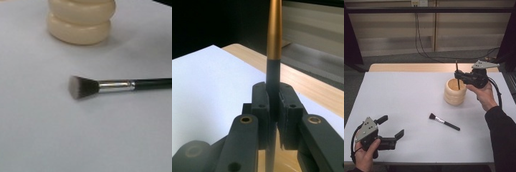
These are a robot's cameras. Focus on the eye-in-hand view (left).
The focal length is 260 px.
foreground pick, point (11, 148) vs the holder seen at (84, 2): Point (11, 148).
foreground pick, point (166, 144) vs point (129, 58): Point (166, 144).
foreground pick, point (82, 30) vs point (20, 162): Point (20, 162).
